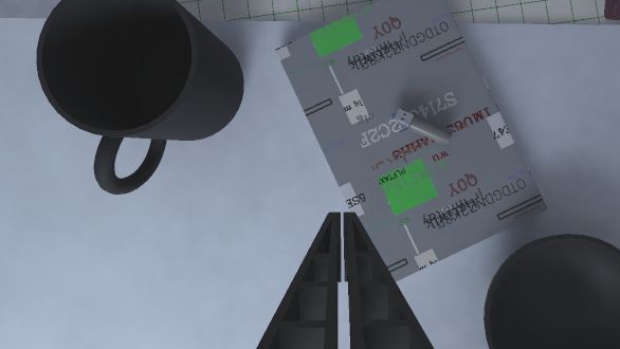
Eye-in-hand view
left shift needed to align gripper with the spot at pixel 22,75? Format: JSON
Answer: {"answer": true}
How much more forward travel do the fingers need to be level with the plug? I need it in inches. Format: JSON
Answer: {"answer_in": 6.3}
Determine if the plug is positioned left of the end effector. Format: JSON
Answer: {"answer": false}
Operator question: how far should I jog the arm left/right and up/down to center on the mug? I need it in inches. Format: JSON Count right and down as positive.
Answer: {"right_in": -6.0, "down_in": -1.7}
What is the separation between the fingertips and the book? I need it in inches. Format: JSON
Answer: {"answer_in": 6.8}
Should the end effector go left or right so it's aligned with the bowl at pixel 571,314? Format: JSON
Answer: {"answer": "right"}
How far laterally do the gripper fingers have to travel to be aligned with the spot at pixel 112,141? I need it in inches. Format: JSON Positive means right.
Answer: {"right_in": -4.9}
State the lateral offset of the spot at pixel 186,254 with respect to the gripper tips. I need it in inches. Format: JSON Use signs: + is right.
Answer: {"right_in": -4.5}
